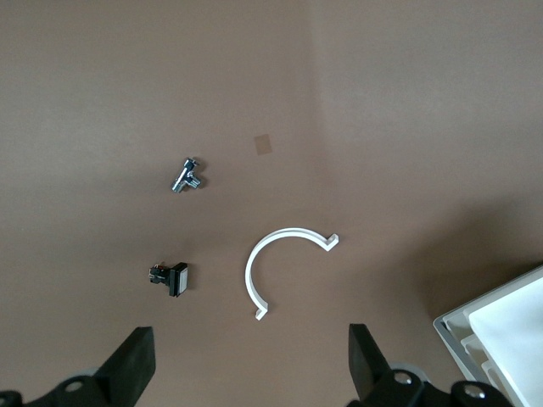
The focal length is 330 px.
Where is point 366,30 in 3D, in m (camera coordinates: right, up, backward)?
(0.136, 0.261, -0.480)

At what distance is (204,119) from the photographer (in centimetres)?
51.5

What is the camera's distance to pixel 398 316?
578 millimetres

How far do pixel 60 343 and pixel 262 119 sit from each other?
0.558 meters

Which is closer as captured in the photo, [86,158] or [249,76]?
[249,76]

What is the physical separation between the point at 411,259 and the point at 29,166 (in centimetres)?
65.7

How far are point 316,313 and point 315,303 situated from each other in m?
0.020

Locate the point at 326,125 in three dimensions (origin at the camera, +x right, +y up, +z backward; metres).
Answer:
(0.081, 0.128, -0.511)

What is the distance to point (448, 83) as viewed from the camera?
0.492 m

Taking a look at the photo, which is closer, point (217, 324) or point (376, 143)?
point (376, 143)

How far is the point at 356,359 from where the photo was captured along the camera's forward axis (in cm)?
13.5

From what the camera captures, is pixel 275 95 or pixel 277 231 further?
pixel 277 231

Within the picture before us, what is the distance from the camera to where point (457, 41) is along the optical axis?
0.480 metres

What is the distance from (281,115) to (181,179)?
7.37 inches

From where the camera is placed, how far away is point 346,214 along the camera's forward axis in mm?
541

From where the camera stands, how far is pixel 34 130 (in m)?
0.527

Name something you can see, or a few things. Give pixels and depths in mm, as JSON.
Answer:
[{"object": "small metal fitting", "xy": [187, 176], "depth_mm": 522}]

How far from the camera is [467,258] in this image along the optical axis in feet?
1.807
